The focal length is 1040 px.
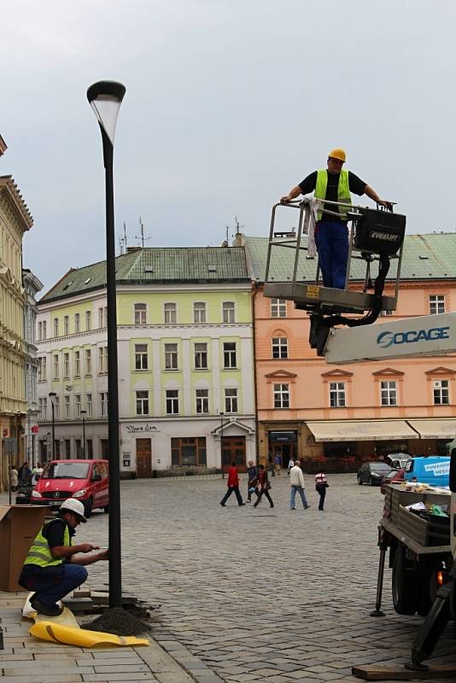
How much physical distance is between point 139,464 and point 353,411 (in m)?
14.9

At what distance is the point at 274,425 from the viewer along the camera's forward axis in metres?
70.1

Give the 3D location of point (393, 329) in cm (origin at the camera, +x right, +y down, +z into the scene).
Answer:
(146, -10, 917)

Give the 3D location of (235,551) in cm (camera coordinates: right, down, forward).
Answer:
(14, 392, 1928)

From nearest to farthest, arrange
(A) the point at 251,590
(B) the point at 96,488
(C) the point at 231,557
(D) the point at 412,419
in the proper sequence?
(A) the point at 251,590 < (C) the point at 231,557 < (B) the point at 96,488 < (D) the point at 412,419

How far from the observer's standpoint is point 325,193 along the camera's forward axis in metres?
9.84

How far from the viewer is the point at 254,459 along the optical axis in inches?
2734

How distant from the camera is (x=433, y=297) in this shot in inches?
2830

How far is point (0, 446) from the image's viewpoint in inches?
2092

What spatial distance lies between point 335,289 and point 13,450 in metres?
32.5

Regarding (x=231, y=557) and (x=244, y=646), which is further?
(x=231, y=557)

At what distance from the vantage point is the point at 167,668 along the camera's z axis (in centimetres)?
893

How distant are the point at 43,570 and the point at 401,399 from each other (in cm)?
6168

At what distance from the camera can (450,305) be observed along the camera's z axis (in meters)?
72.4

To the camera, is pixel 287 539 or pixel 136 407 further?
pixel 136 407

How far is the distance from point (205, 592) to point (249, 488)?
24.9 m

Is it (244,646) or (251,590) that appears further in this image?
(251,590)

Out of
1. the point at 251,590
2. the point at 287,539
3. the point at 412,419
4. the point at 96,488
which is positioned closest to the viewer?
the point at 251,590

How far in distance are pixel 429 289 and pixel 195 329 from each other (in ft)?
54.2

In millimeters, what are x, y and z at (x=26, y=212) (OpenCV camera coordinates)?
(-12158, -7821, 62625)

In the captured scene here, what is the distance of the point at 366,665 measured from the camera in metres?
8.93

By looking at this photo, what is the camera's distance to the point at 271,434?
70000 millimetres

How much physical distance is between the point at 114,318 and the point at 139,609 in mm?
3380
